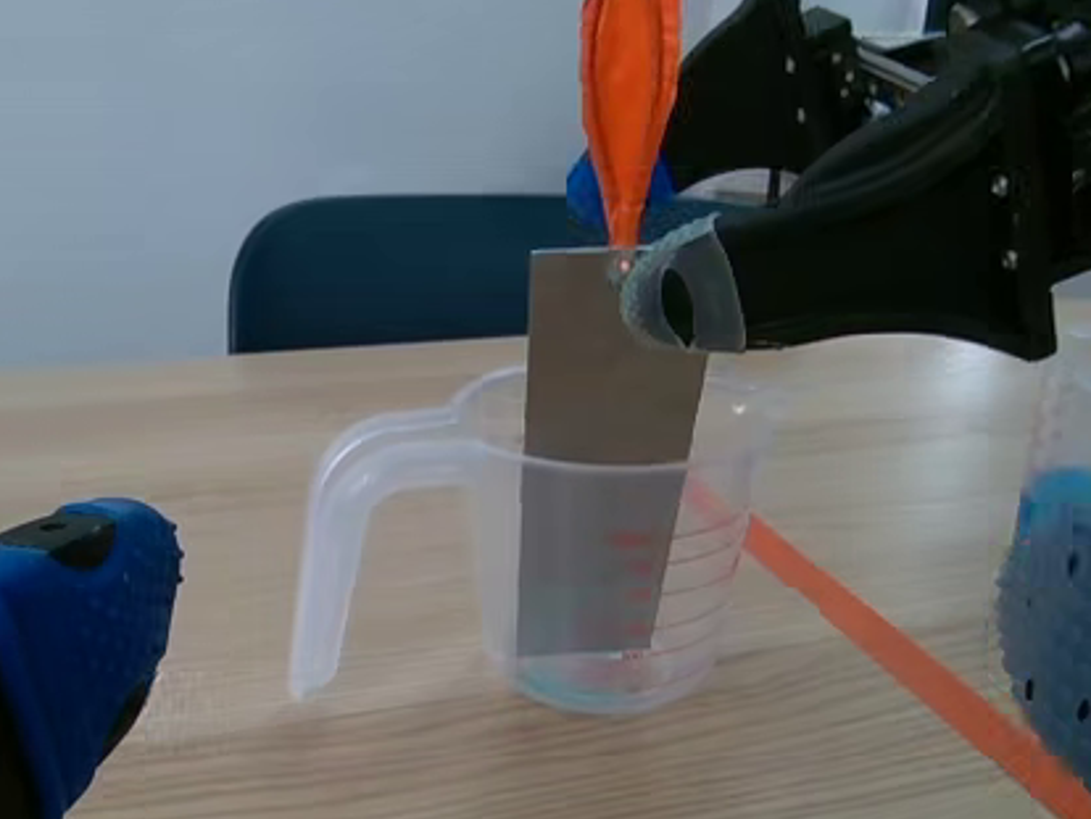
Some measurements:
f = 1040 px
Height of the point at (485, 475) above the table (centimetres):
7.8
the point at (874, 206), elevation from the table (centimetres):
15.6
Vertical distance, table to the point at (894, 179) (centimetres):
16.1
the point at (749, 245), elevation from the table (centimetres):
14.7
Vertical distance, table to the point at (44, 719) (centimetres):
12.7
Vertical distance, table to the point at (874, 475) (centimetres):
0.0
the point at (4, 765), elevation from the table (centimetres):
12.6
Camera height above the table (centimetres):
18.4
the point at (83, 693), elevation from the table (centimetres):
12.6
